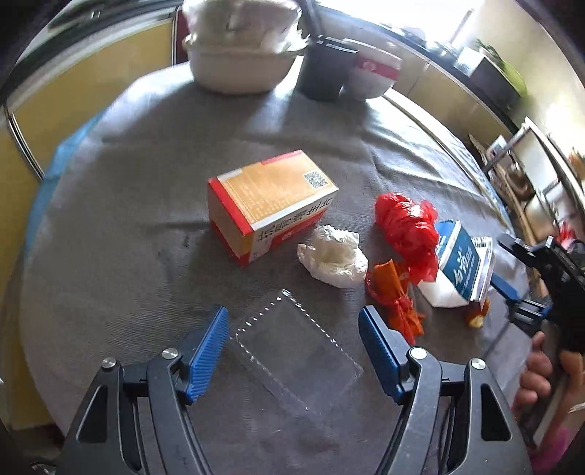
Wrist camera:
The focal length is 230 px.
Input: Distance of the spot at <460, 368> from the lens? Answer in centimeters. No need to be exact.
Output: 6
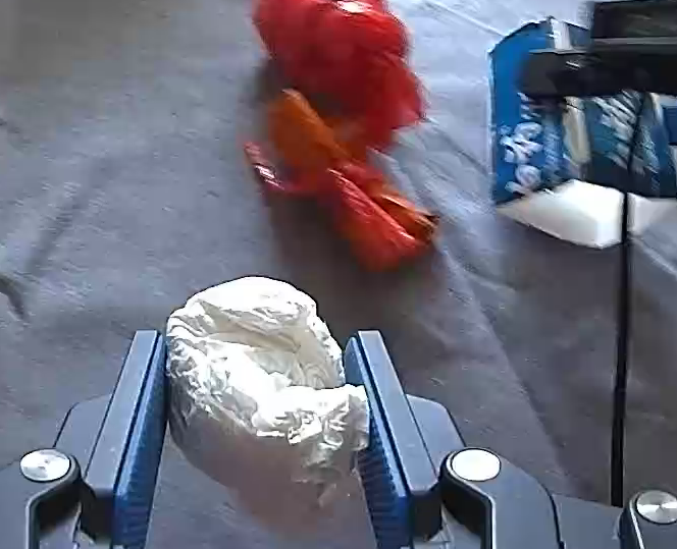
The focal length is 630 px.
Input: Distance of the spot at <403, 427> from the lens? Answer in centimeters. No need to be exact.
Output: 10
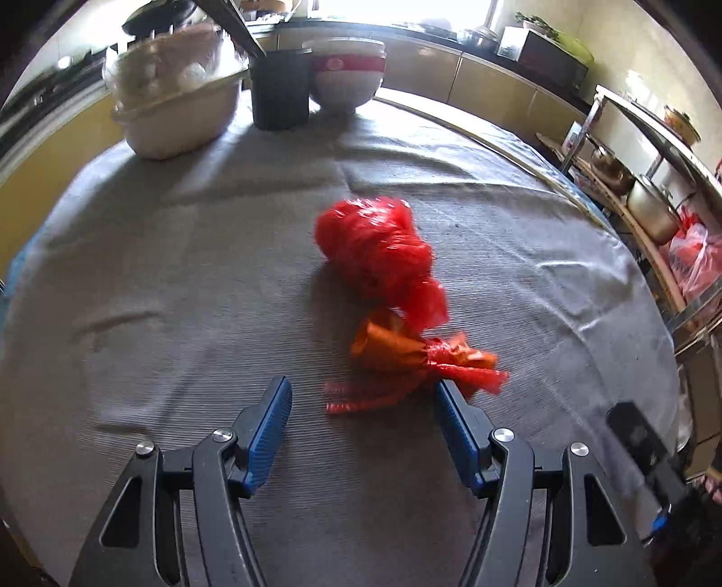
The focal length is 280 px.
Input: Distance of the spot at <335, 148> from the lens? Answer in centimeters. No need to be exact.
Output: 26
